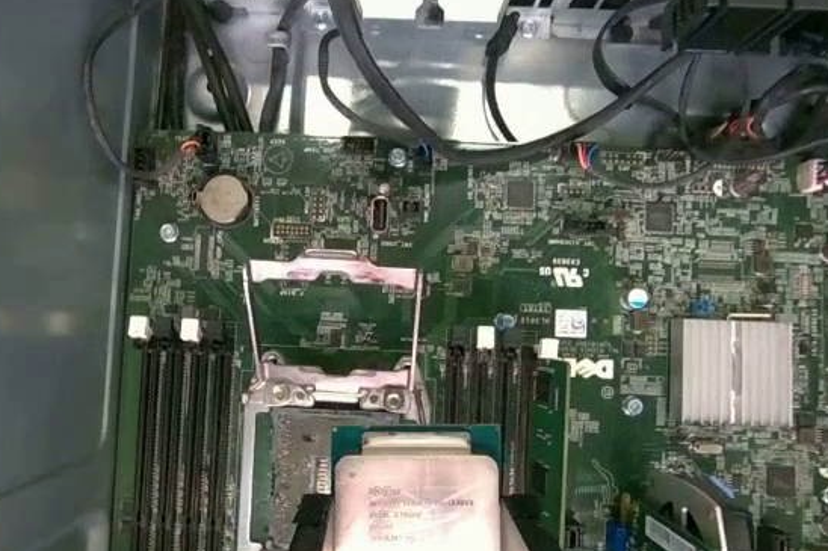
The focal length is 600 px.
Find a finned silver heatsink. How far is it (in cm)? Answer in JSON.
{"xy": [732, 372], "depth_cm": 23.2}
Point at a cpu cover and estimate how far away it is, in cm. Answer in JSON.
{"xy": [331, 314], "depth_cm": 24.8}
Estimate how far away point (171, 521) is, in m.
0.241
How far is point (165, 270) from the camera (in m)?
0.250
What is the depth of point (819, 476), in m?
0.240
